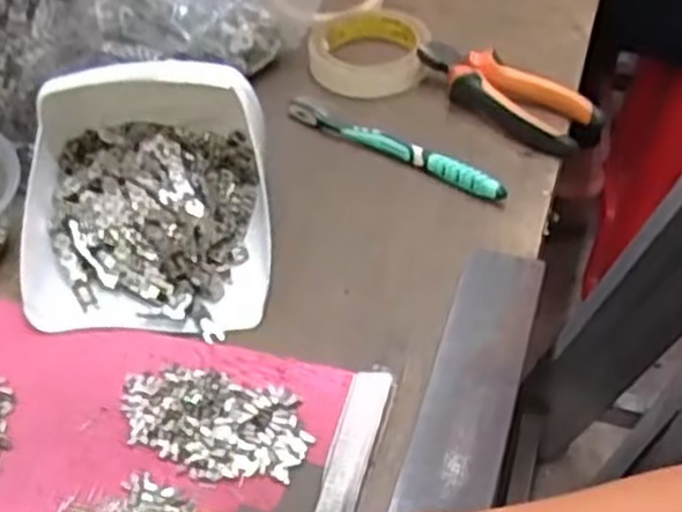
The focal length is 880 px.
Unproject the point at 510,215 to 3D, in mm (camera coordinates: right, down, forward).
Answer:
(114, -26, 600)

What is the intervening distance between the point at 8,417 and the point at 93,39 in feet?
0.93

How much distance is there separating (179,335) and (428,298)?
0.15 metres

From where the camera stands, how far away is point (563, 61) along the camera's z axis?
790 millimetres

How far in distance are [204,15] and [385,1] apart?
0.20 m

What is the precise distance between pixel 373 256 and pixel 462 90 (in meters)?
0.17

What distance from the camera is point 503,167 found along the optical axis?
64.7 centimetres

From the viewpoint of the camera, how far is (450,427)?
18.43 inches

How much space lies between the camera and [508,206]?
23.86 inches

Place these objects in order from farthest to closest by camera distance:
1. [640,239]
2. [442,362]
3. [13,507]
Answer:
1. [640,239]
2. [442,362]
3. [13,507]

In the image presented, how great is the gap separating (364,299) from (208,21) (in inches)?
10.49

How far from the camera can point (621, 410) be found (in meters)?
1.14

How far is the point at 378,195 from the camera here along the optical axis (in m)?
0.62

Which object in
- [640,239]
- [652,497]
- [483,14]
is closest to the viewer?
[652,497]

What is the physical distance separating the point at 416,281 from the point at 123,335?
185mm

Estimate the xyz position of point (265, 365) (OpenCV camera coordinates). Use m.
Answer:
(-0.043, 0.063, 0.496)

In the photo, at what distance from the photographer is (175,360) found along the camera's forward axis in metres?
0.50

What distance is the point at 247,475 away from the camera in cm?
44.3

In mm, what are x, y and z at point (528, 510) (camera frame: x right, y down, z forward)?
(83, 112, 377)

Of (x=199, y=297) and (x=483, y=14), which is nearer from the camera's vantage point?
(x=199, y=297)

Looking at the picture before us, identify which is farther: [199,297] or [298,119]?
[298,119]

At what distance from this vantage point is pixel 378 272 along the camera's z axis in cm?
56.8

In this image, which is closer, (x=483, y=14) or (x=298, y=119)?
(x=298, y=119)
